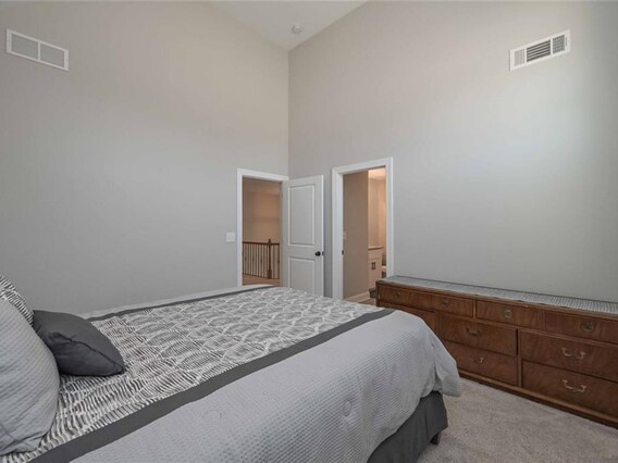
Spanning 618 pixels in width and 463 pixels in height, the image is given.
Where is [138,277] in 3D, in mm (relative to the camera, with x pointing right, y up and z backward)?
(-1795, -485, -2946)

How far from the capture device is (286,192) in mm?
4418

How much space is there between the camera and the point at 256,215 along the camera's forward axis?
935cm

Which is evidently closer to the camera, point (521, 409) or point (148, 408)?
point (148, 408)

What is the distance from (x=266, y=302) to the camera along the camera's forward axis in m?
2.12

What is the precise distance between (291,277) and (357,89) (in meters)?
2.76

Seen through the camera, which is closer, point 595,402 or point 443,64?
point 595,402

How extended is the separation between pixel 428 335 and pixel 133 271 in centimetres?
279

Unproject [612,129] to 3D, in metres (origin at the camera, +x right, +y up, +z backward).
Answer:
(2.25, 0.76, -2.26)

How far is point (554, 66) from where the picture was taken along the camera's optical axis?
2.47 metres

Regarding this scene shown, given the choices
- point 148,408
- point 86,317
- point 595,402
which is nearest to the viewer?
point 148,408

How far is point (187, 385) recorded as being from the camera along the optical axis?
39.9 inches

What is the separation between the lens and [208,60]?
3.55 meters

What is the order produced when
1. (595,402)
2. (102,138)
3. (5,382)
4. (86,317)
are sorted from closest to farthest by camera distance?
(5,382), (86,317), (595,402), (102,138)

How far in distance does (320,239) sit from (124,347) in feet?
9.50

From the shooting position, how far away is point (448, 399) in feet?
7.30

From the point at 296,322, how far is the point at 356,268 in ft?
11.2

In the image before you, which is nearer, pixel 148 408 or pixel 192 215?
pixel 148 408

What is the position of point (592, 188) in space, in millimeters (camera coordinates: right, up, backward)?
(2176, 332, -2333)

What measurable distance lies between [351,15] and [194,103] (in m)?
2.35

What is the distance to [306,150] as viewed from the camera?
433 centimetres

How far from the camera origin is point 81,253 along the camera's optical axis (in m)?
2.58

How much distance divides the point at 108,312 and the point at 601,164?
367cm
